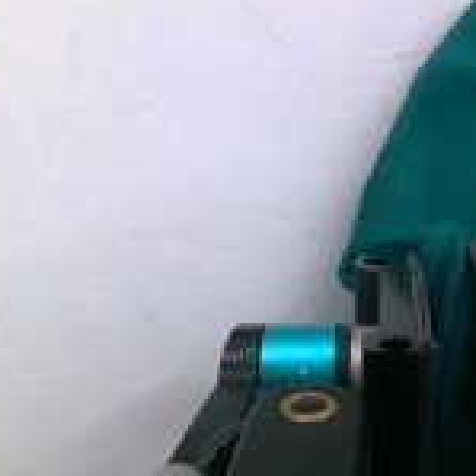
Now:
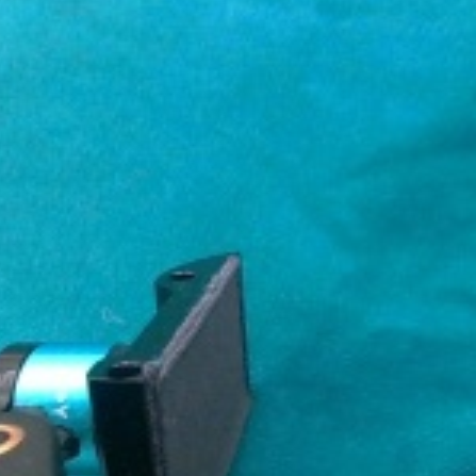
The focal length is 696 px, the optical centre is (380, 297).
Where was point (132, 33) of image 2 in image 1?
out of view
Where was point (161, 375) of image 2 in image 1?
on the gripper
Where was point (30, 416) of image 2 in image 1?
on the gripper
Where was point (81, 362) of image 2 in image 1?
on the gripper
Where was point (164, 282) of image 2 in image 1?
on the gripper
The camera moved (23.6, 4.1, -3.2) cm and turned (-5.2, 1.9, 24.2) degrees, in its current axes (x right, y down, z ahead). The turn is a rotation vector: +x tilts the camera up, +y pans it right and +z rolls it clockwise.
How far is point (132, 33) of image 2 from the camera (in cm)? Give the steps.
Same point in image 1: out of view, so can't triangulate
Depth by eye ≈ 13.2 cm
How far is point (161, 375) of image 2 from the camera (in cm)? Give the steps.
Same point in image 1: it moves with the camera, so can't triangulate
Depth by eye ≈ 6.7 cm
